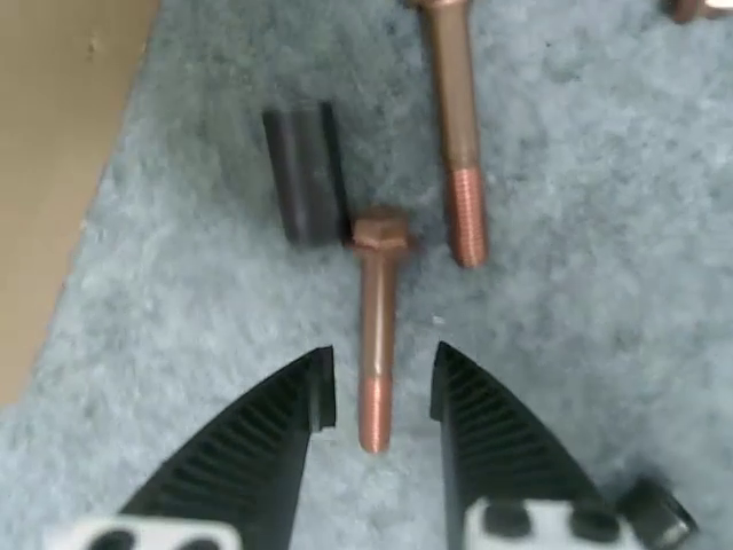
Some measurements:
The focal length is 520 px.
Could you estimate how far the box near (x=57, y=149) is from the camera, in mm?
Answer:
124 millimeters
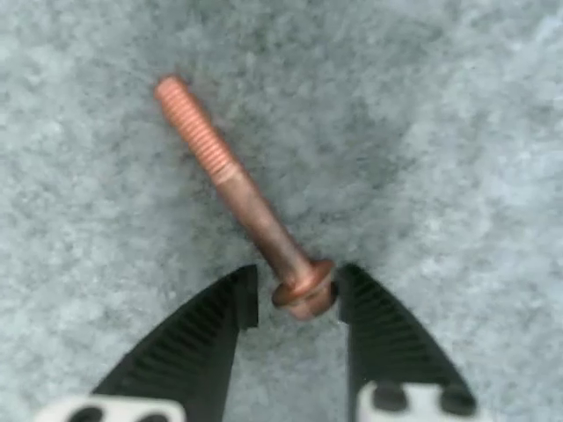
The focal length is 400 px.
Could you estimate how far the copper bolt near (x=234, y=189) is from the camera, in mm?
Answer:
108 millimeters
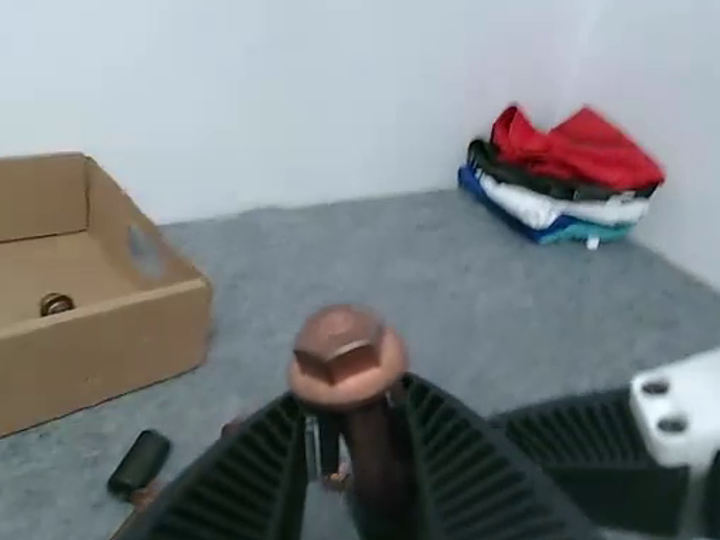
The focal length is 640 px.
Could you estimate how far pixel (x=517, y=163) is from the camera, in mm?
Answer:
693 millimeters
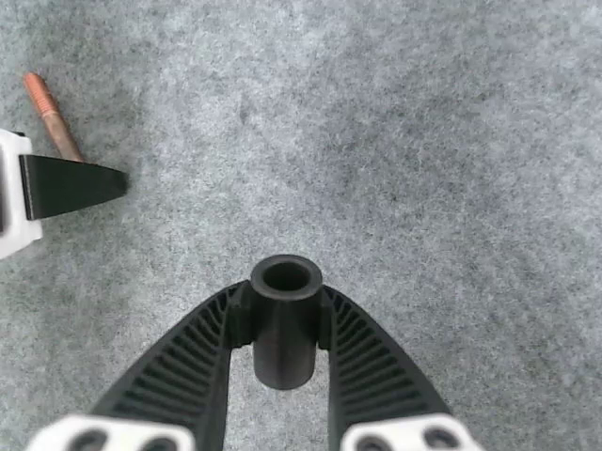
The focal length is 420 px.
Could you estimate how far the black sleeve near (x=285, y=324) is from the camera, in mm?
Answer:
115 millimeters
